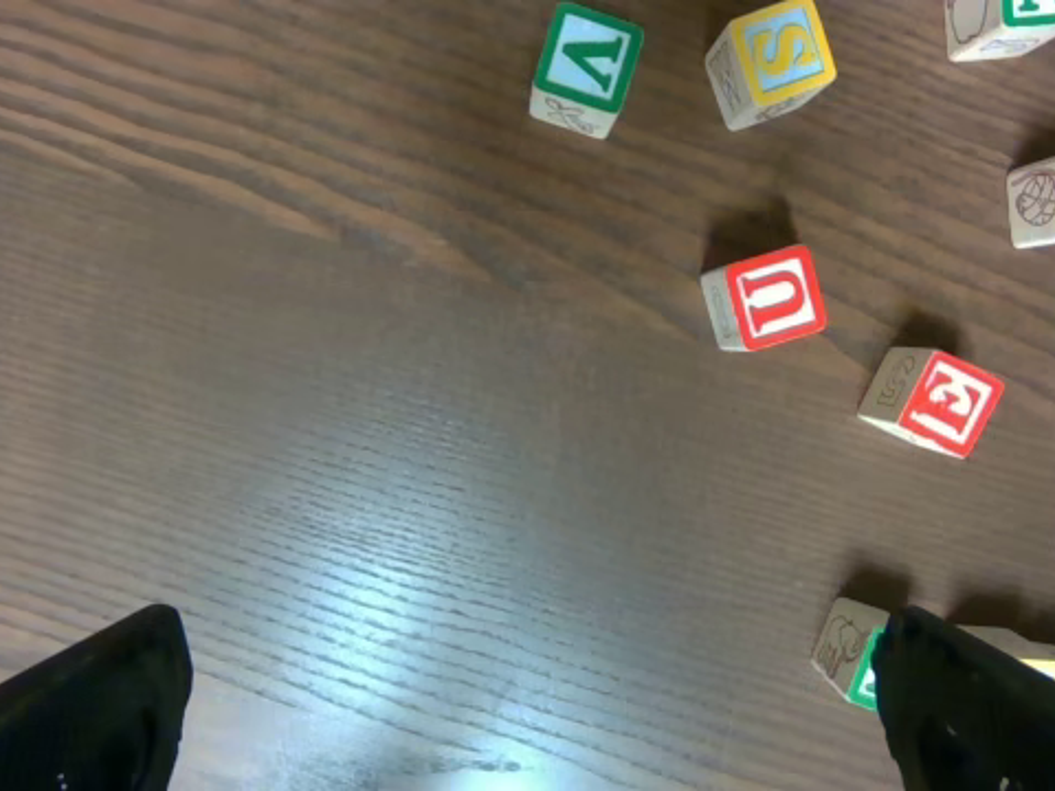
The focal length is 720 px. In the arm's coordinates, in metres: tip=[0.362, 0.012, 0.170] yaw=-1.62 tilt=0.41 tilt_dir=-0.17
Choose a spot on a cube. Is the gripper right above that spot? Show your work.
Cube: at (592, 42)
Where the gripper would land: (499, 460)
Error right in the image ≈ 0.028 m
Error up in the image ≈ 0.143 m
Image right, in the arm's axes = (cos(yaw), sin(yaw)) = (cos(-1.62), sin(-1.62)) = (-0.049, -0.999)
Image up, in the arm's axes = (-sin(yaw), cos(yaw)) = (0.999, -0.049)
Move = error right × image right + error up × image up = 0.028 × (-0.049, -0.999) + 0.143 × (0.999, -0.049) = (0.141, -0.035) m
Target = tip + move = (0.362, 0.012) + (0.141, -0.035) = (0.503, -0.023) m
Length of the move = √(0.141² + (-0.035)²) = 0.145 m
Lined up (within 0.02 m)? 0.145 ≥ 0.02, so no
